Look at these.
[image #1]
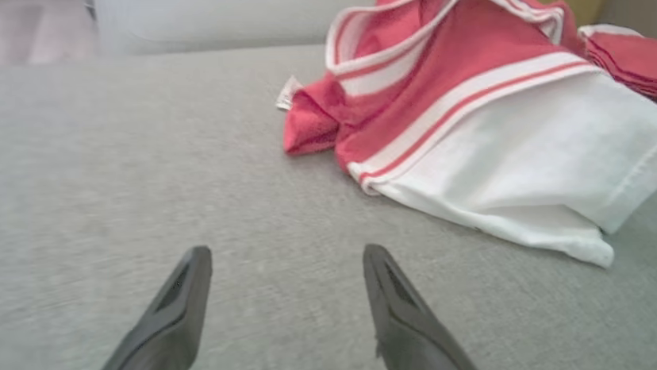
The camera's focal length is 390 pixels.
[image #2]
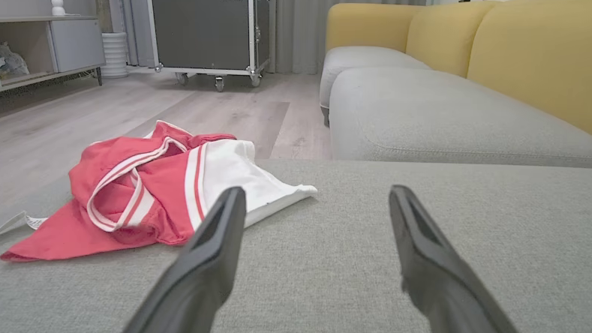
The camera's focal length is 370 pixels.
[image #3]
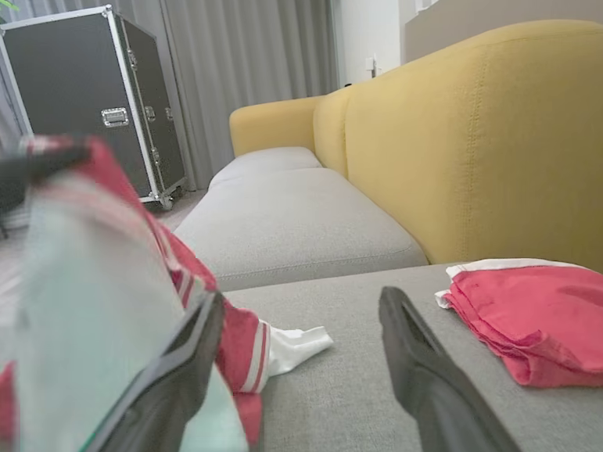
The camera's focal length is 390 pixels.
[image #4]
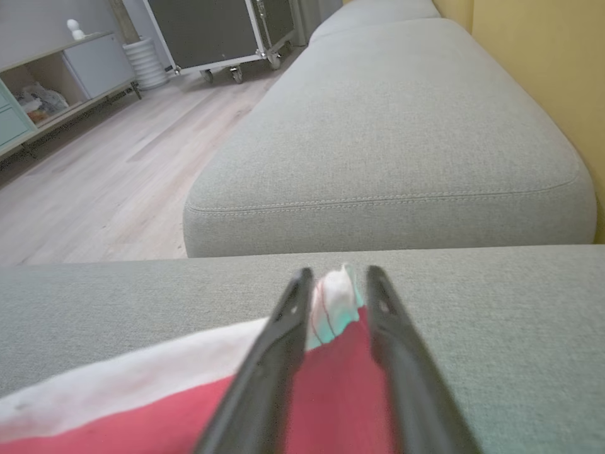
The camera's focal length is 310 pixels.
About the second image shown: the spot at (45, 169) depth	55.7 inches
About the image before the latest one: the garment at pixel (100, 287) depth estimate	7.0 inches
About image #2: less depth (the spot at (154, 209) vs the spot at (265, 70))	The spot at (154, 209)
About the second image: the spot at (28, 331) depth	9.3 inches
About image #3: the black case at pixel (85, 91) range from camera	98.0 inches
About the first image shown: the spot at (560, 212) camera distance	8.3 inches
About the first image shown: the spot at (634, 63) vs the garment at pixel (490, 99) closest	The garment at pixel (490, 99)
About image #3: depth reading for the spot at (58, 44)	94.6 inches
